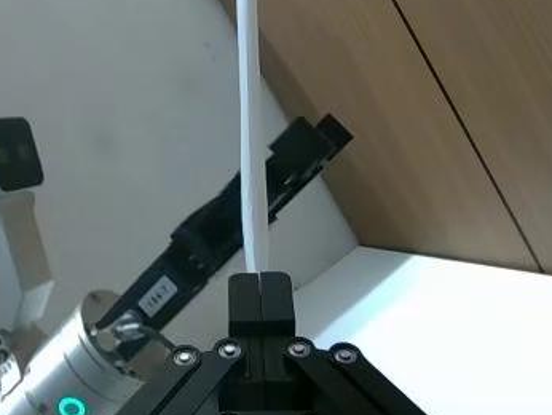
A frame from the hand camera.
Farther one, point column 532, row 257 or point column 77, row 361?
point column 532, row 257
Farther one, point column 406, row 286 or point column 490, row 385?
point column 406, row 286
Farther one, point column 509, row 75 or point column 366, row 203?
point column 366, row 203
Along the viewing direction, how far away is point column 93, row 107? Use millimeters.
812
